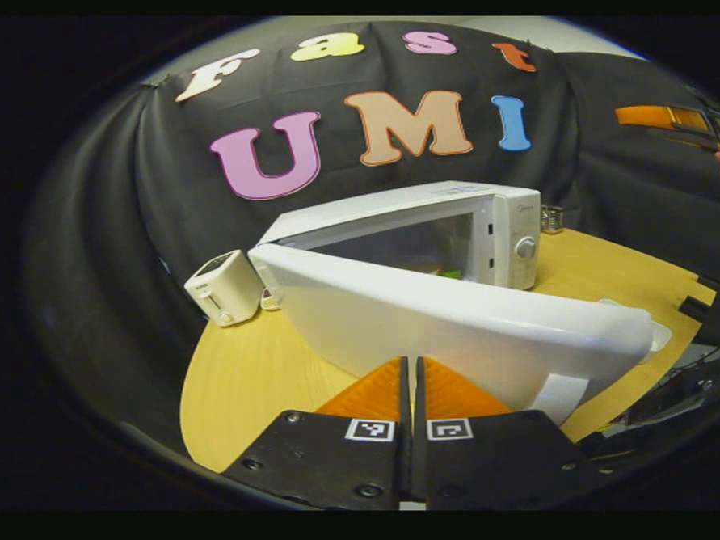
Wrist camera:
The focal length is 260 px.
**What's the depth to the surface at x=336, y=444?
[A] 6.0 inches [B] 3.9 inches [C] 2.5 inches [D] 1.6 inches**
[C]

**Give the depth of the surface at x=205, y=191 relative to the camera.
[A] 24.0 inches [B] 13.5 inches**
[A]

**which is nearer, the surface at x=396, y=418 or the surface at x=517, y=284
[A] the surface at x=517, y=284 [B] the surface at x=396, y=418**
[B]

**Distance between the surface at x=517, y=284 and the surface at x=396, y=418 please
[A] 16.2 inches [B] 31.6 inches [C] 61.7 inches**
[A]

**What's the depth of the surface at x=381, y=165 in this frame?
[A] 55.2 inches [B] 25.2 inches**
[B]

